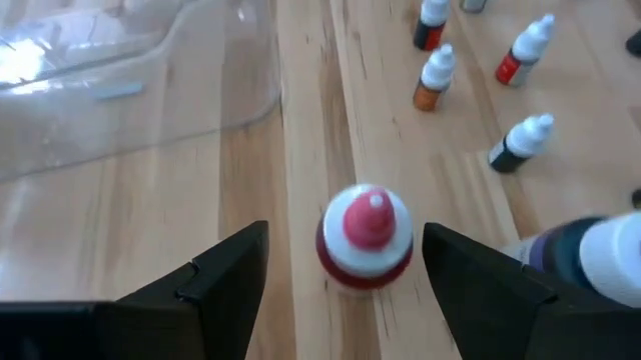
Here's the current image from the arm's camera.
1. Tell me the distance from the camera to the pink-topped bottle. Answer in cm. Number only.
8.8
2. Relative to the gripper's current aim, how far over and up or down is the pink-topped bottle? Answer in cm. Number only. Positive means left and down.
[-0.1, -1.2]
